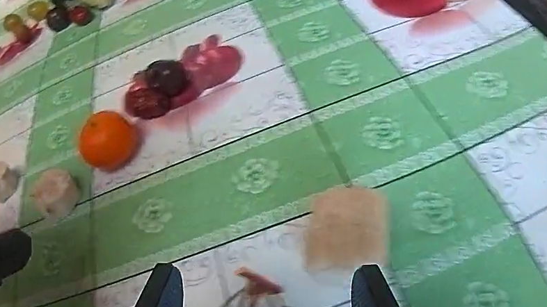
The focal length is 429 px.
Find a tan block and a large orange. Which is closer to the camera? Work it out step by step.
Tan block: at (348, 231), depth ≈ 14.9 cm
Large orange: at (106, 139), depth ≈ 23.0 cm
Depths: 14.9 < 23.0
Answer: tan block
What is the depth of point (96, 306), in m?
0.19
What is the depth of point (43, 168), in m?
0.27
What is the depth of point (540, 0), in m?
0.23
